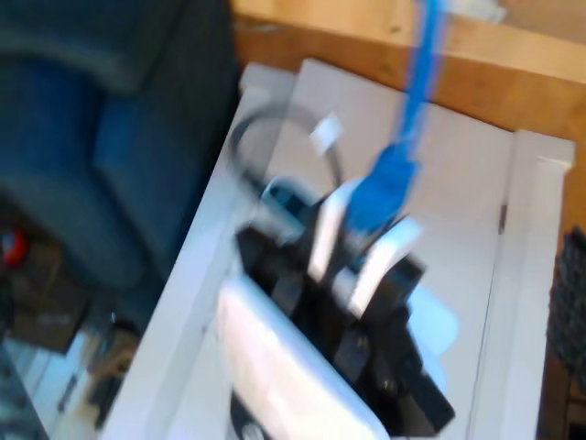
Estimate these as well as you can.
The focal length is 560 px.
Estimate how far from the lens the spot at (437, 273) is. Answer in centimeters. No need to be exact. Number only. 176
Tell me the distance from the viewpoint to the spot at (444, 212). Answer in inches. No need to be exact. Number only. 72
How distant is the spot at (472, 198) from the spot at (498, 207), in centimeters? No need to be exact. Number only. 9
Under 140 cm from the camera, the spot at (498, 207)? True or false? false
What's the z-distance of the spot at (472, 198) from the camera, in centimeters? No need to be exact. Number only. 185
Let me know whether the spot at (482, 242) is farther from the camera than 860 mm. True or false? true
